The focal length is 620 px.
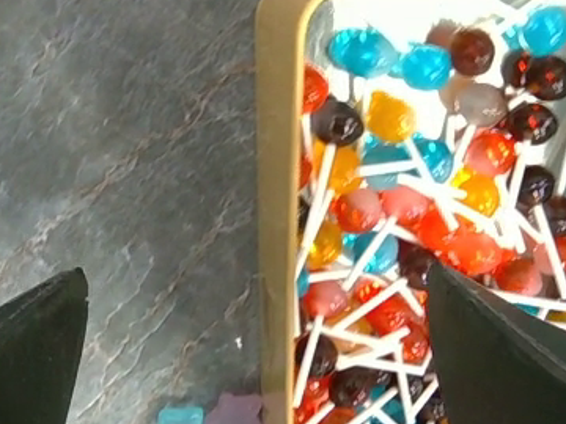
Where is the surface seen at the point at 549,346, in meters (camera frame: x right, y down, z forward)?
(0.041, 0.021, 0.096)

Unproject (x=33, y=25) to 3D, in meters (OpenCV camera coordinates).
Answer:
(-0.067, -0.050, 0.161)

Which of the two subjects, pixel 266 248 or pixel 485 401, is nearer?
pixel 485 401

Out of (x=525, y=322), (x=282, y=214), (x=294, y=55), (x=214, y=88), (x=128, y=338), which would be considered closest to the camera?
(x=525, y=322)

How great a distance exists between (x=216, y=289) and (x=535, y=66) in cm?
11.9

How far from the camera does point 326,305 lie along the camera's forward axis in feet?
0.64

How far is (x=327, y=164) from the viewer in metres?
0.18

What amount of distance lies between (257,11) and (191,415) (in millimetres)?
133

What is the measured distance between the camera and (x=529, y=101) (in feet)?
0.62

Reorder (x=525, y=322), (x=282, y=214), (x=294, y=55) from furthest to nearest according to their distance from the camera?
(x=282, y=214)
(x=294, y=55)
(x=525, y=322)

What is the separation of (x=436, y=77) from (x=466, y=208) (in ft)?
0.13

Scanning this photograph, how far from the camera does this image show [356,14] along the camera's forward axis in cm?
17.4

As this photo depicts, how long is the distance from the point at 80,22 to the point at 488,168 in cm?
12.6

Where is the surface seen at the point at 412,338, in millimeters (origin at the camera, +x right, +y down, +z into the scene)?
(42, 41, 204)

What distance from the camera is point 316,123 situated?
0.576 feet

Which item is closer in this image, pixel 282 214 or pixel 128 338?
pixel 282 214

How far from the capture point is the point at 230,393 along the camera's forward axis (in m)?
0.21

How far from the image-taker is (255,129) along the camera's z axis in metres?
0.18

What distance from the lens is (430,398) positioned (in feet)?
0.70

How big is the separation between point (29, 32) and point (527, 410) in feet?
0.48

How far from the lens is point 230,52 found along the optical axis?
174 mm

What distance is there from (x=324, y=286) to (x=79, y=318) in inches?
3.17

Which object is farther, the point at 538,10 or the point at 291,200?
the point at 538,10
